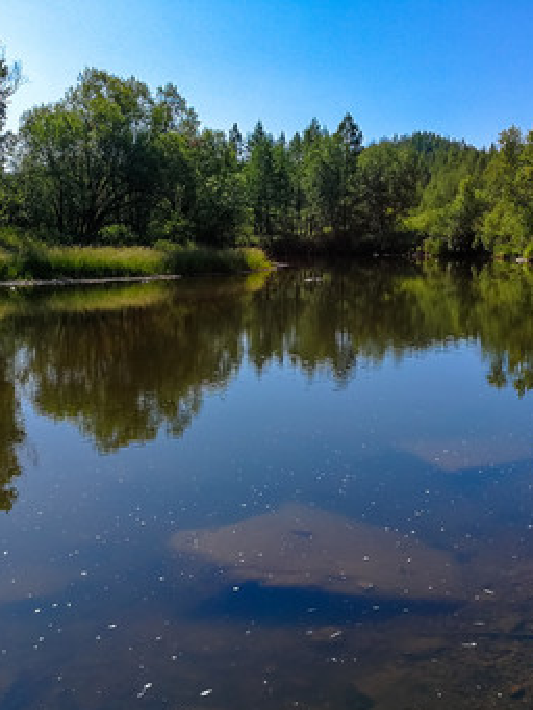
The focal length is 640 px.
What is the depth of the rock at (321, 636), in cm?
515.2
